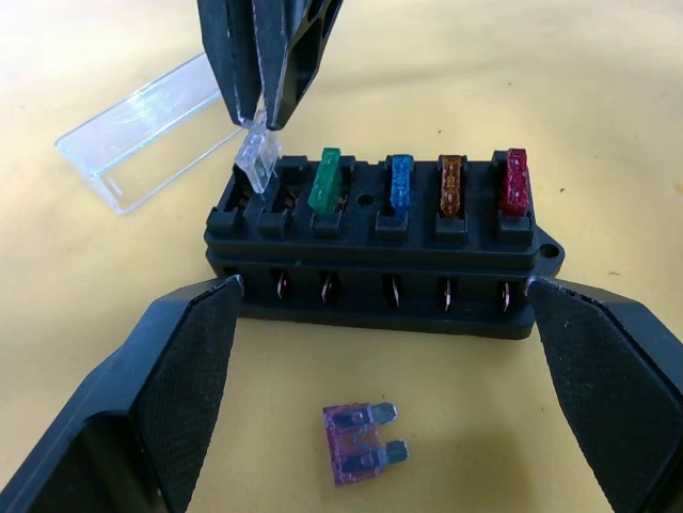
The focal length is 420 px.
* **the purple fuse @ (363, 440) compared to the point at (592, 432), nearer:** The point at (592, 432)
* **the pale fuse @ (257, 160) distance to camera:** 10.5 cm
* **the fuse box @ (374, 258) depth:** 11.3 cm
